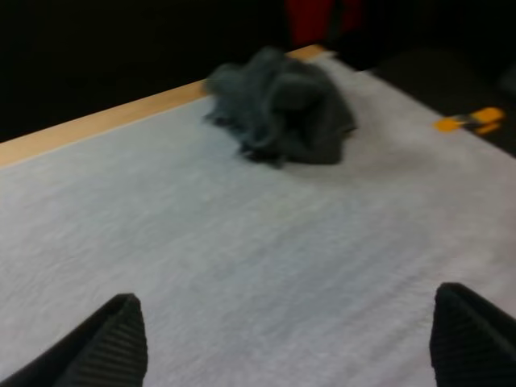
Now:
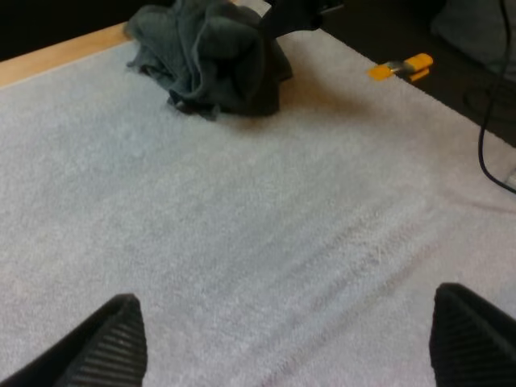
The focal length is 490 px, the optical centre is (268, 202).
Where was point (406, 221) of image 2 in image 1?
[472, 273]
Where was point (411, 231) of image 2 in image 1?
[477, 284]
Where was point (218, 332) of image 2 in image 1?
[274, 374]
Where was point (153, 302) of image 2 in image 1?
[214, 342]
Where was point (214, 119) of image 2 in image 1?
[280, 168]
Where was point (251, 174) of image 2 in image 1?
[313, 220]
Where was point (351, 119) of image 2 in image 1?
[416, 170]
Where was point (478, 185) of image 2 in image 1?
out of view
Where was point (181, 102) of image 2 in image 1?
[250, 151]
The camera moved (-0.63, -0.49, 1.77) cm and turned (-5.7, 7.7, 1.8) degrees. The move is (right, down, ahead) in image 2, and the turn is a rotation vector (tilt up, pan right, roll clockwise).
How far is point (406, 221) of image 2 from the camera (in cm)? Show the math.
Same point in image 1: (472, 273)
Lens distortion: small
Corrected for the turn = (472, 273) rotated by (5.7, -7.7, -1.8) degrees = (398, 217)
Disparity in x = 398 - 406 = -8 px, too small to triangulate
Depth ≈ 56.0 cm
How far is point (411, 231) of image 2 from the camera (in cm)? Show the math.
Same point in image 1: (477, 284)
Lens distortion: small
Corrected for the turn = (477, 284) rotated by (5.7, -7.7, -1.8) degrees = (403, 227)
Disparity in x = 403 - 411 = -8 px, too small to triangulate
Depth ≈ 55.0 cm
